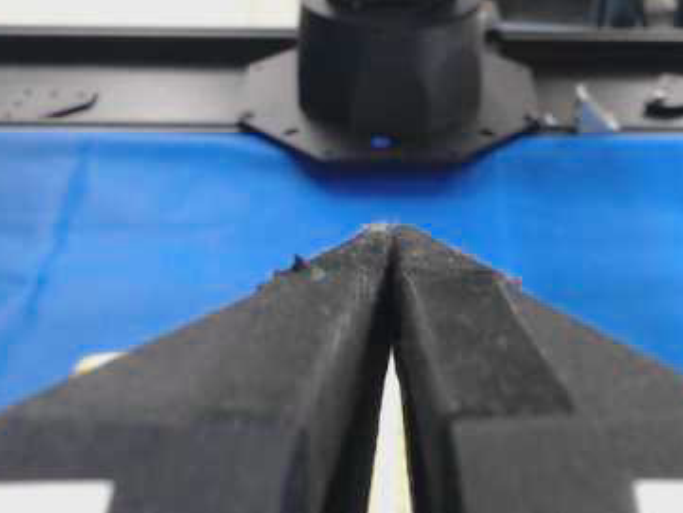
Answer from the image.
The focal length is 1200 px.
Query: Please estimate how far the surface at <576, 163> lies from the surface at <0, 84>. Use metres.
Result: Approximately 0.431 metres.
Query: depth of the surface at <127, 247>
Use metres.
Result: Approximately 0.708 metres.
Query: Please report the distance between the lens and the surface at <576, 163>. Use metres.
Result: Approximately 0.788 metres.
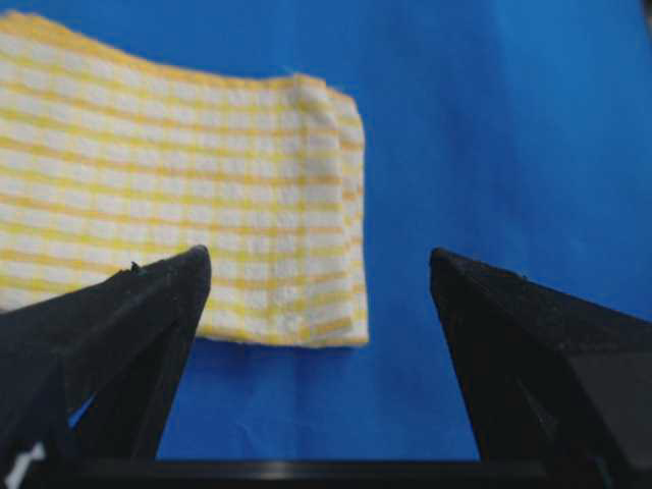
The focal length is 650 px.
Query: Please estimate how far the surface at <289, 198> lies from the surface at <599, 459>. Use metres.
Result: Approximately 0.230 metres.
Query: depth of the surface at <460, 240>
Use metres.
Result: Approximately 0.323 metres.
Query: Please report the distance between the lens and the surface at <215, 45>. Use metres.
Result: Approximately 0.336 metres.
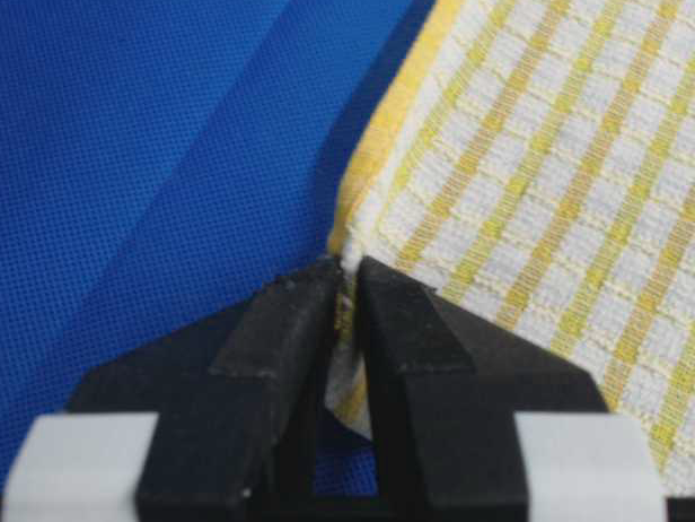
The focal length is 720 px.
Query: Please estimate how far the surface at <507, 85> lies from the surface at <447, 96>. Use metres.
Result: Approximately 0.016 metres.
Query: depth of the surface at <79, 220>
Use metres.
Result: Approximately 0.167 metres.
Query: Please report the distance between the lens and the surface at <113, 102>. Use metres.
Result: Approximately 0.176 metres.
